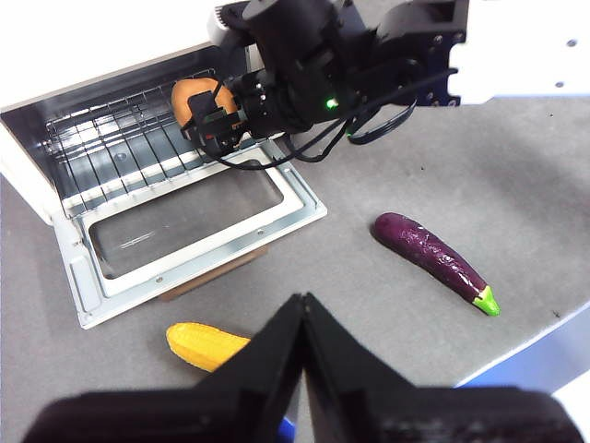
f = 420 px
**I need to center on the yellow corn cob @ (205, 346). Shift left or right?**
Looks like left.

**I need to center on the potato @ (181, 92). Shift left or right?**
Looks like left.

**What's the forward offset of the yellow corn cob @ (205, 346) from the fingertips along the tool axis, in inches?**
I'd say 9.6 in.

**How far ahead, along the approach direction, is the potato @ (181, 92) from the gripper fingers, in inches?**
The potato @ (181, 92): 15.1 in.

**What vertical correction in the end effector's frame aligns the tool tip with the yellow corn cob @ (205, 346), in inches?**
It's 7.6 in down in the gripper's frame.

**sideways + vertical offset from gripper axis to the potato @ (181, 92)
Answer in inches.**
Move 5.3 in left and 1.7 in up.

